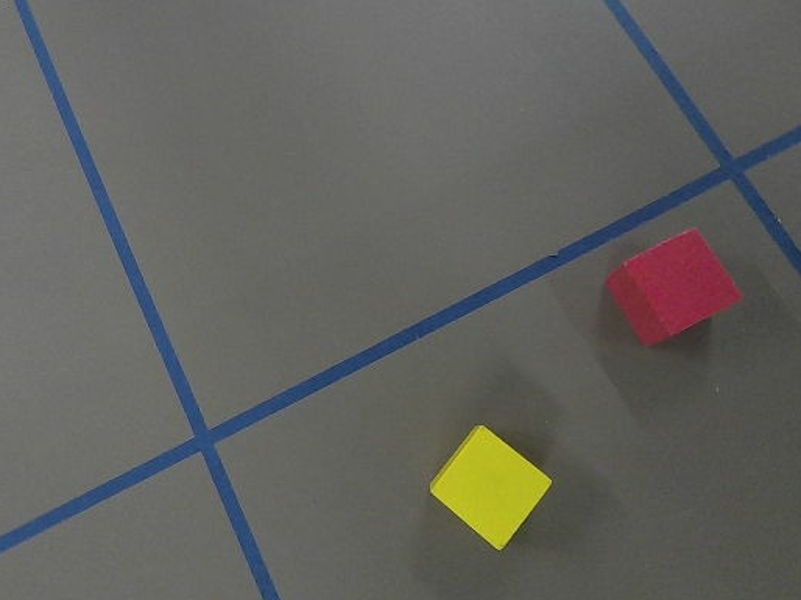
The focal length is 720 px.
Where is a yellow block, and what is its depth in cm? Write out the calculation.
Location: (488, 483)
Edges: (452, 455), (527, 516)
Span in pixels = sqrt((527 - 452)**2 + (516 - 455)**2) = 97 px
True span ~ 5.2 cm
Distance from the camera = focal length * true span / span in pixels = 720 * 5.2 / 97 = 38.6 cm
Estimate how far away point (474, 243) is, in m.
0.500
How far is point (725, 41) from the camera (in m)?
0.511
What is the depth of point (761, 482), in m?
0.441
